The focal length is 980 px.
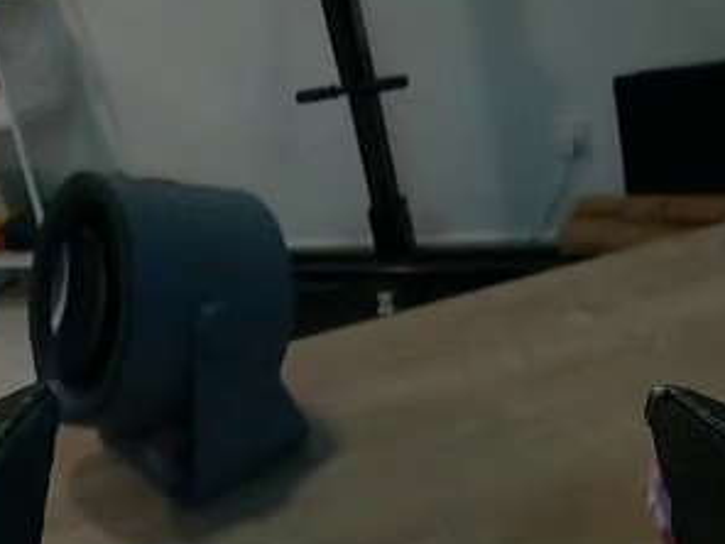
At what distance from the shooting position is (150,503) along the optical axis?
548 millimetres

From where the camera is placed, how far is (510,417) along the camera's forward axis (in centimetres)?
54.8

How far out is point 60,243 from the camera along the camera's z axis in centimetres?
57.5

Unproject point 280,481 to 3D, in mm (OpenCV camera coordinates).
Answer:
(-44, 112, 533)

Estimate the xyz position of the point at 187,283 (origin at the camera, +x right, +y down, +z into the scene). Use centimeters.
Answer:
(-9.1, 0.5, 51.4)

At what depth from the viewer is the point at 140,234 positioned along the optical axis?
0.51 metres

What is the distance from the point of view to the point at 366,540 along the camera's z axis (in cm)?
46.9

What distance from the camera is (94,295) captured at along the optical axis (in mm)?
530

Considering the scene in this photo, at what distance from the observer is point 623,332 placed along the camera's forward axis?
61.4 centimetres

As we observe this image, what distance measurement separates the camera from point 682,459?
0.10 m

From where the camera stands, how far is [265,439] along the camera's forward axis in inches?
21.63
